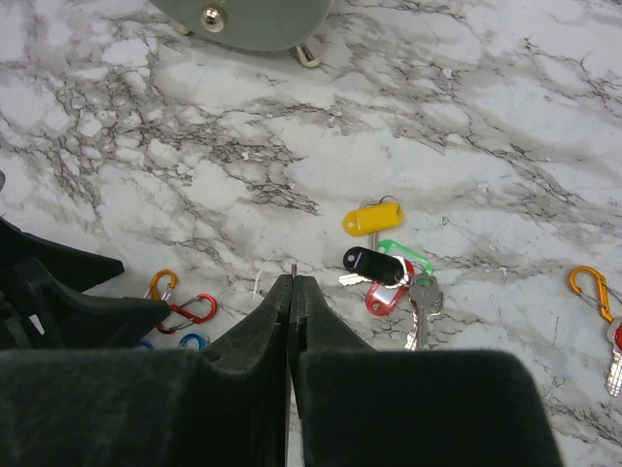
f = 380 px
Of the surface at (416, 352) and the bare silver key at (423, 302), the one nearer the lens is the surface at (416, 352).
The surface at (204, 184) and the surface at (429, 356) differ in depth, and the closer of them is the surface at (429, 356).
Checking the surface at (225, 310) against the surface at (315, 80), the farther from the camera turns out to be the surface at (315, 80).
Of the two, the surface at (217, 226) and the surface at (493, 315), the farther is the surface at (217, 226).
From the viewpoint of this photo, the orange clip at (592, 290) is 28 cm away.
